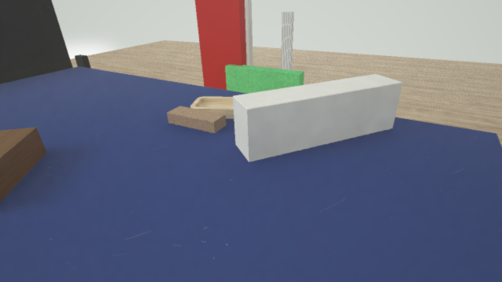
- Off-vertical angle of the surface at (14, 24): 0°
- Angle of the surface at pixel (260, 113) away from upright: 0°
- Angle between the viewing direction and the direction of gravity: 62°
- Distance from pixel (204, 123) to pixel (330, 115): 16.7 centimeters
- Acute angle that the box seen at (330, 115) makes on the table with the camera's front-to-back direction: 69°
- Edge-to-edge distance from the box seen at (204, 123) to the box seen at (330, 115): 4.5 centimeters
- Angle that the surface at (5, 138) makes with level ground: 0°
